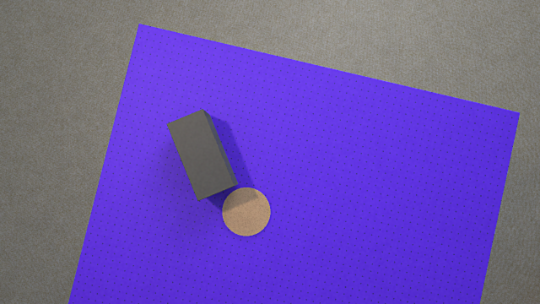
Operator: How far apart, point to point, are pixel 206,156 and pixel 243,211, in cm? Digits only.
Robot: 14
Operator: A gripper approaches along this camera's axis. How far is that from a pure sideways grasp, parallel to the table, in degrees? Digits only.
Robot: 88
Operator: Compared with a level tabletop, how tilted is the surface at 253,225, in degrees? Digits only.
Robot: 0
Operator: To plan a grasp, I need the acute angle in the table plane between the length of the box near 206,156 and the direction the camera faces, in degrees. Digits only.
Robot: 23
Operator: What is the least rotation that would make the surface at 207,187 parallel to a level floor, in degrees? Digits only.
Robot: 0
